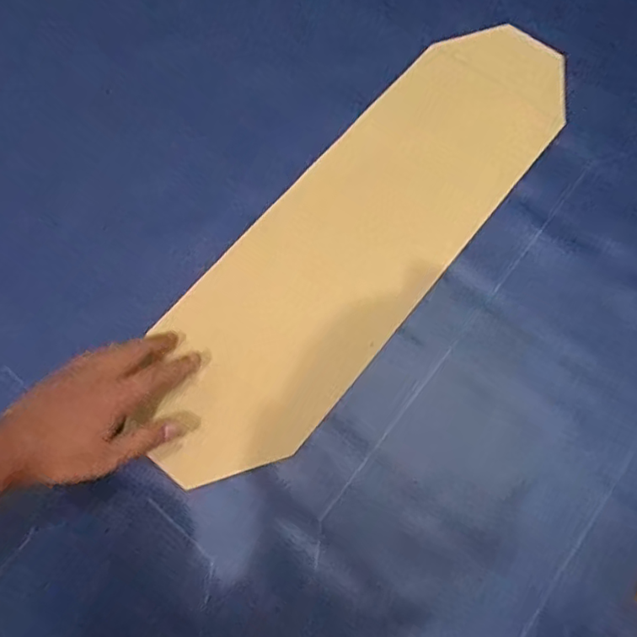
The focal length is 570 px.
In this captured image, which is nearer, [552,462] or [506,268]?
[552,462]

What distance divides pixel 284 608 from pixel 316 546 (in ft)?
0.18

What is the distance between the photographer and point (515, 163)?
618 mm

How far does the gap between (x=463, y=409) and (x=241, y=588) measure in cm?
24.8

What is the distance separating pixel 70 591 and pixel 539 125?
0.65 meters

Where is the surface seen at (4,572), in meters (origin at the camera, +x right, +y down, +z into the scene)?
(-0.258, 0.209, 0.470)

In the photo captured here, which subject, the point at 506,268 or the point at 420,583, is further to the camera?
the point at 506,268

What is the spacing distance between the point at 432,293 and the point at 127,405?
0.987ft

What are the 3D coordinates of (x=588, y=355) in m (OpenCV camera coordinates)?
(0.253, 0.034, 0.535)

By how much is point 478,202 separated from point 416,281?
0.12 m

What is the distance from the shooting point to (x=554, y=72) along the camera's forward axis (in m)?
0.66

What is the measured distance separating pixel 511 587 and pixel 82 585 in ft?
1.16

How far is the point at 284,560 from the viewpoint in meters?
0.48

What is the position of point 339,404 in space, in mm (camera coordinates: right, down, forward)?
(19, 79, 525)

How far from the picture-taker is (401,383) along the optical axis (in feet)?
1.75

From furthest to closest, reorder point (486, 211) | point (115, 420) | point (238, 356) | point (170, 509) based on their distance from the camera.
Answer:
1. point (486, 211)
2. point (238, 356)
3. point (170, 509)
4. point (115, 420)

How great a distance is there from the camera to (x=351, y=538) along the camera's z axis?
0.49 metres

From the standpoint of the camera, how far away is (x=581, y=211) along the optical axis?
0.59 meters

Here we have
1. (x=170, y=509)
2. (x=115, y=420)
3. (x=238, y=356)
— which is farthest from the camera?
(x=238, y=356)

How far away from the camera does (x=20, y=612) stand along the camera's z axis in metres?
0.46

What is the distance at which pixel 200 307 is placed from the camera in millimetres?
557

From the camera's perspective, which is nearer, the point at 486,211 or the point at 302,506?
the point at 302,506

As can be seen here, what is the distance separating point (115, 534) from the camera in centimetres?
48.3
